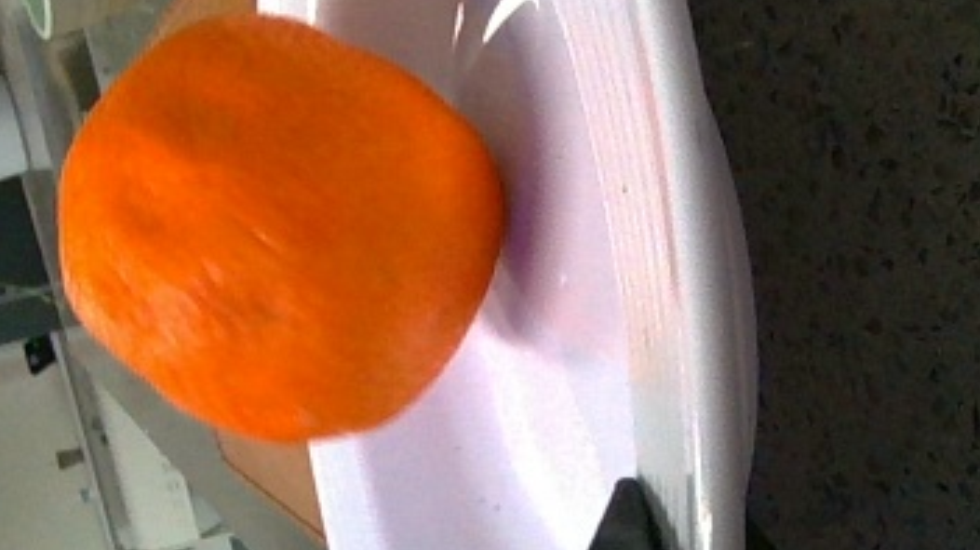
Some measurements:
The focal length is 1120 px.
Width of the orange located at <286, 219> please. roughly 6.4 cm
distance from camera to the orange located at <286, 219>? roughly 15.5 cm
